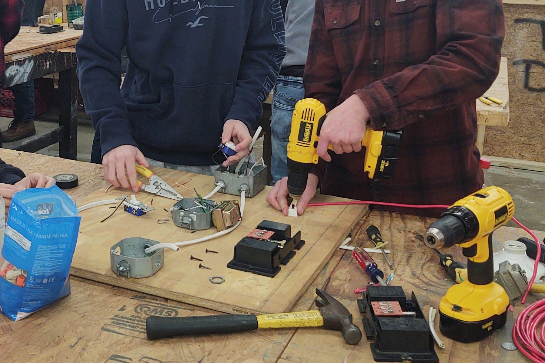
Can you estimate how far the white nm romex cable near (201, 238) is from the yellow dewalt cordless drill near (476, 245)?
approx. 1.7 ft
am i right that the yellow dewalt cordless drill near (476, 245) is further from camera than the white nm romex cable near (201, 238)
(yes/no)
no
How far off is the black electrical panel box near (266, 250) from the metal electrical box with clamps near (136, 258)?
approx. 0.7 ft
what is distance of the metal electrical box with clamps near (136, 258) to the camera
approx. 4.7 ft
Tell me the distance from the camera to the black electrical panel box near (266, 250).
approx. 4.8 ft
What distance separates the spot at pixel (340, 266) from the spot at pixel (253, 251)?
approx. 0.6 ft
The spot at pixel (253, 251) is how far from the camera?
approx. 4.8 ft
